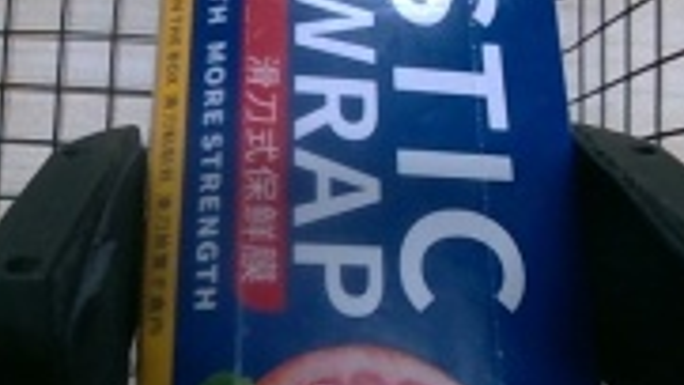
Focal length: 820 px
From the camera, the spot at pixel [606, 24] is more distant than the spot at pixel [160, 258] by 12.4 centimeters.
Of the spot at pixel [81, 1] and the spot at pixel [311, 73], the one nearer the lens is the spot at pixel [311, 73].
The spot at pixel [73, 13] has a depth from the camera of 18.8 centimeters.
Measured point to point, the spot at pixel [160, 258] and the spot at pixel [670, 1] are 16.9 centimeters apart.
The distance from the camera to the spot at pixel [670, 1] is 20.5 centimeters.
